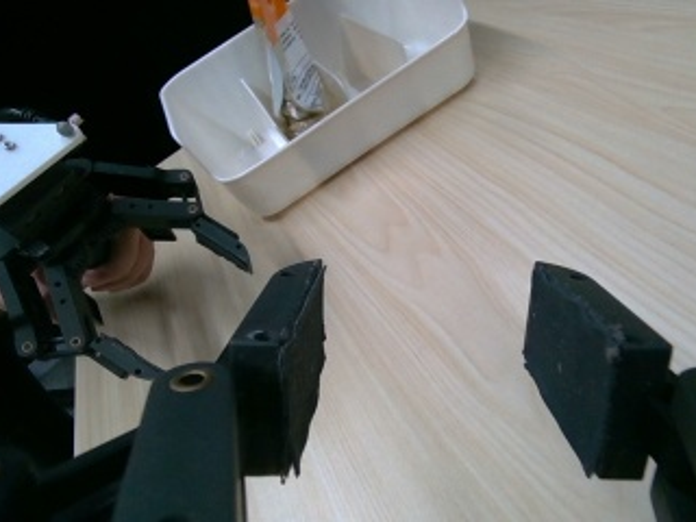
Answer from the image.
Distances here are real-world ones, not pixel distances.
| straight-line distance pixel (453, 255) to pixel (620, 129) | 12.7cm |
| pixel (146, 349) distance to camera | 34.6cm |
| pixel (620, 129) z-depth | 27.1cm |
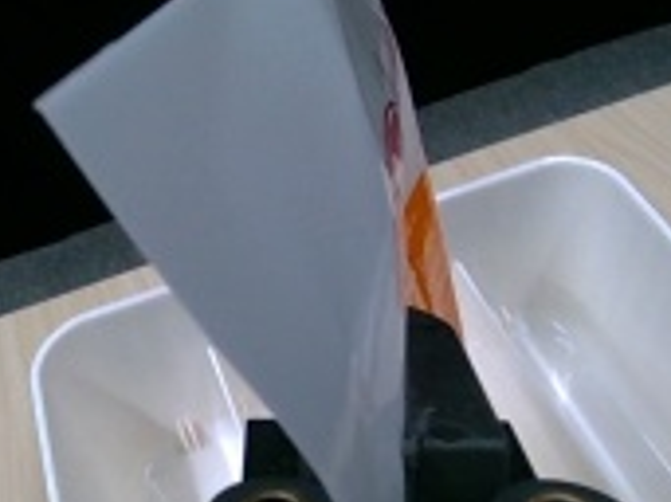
| straight-line distance pixel (60, 276) to pixel (445, 201) | 104.9cm |
| pixel (68, 413) distance to camera | 31.0cm |
| pixel (60, 276) z-depth | 128.0cm |
